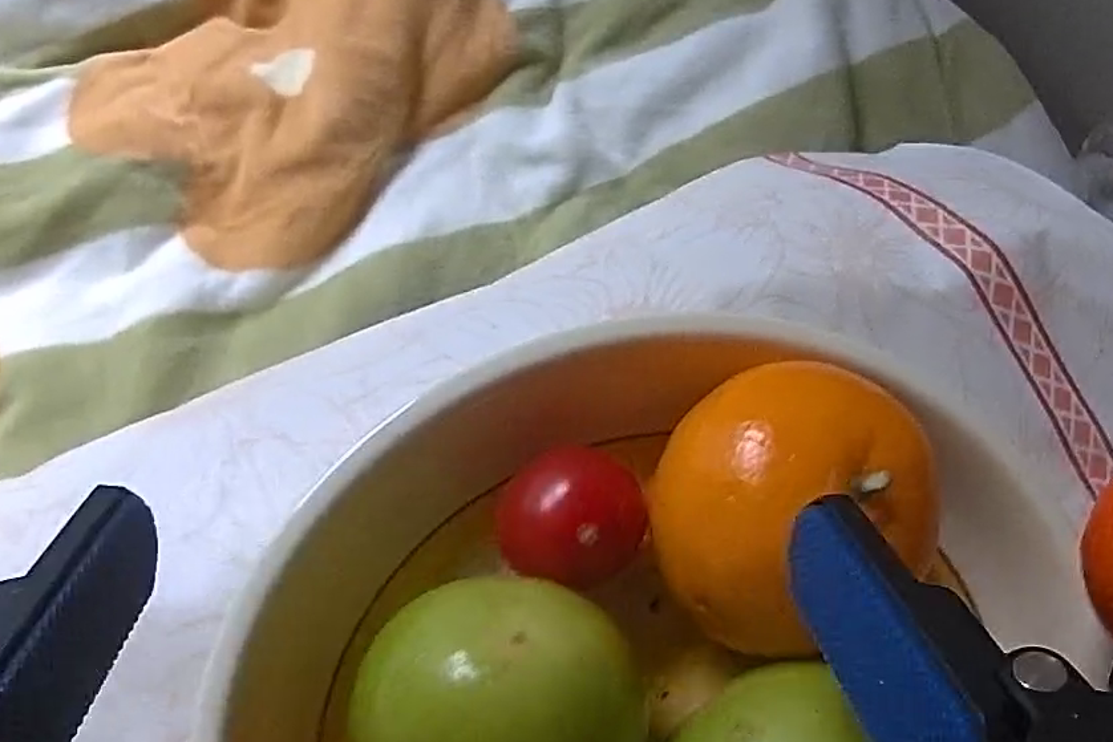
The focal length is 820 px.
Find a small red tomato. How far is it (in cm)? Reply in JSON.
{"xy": [571, 517], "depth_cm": 14.7}
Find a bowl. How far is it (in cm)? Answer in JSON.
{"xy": [608, 378], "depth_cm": 16.8}
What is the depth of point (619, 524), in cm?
14.8
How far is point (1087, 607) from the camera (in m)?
0.133
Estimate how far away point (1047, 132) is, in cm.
43.0
